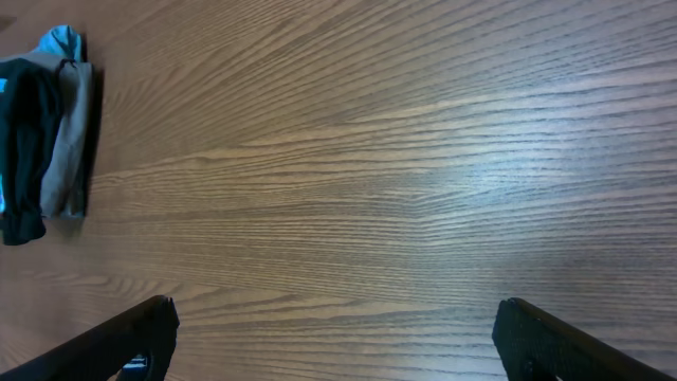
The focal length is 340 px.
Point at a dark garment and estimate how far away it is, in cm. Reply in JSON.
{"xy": [32, 106], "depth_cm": 48.7}
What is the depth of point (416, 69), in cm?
28.7
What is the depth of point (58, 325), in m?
0.617
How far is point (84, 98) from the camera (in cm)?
52.5
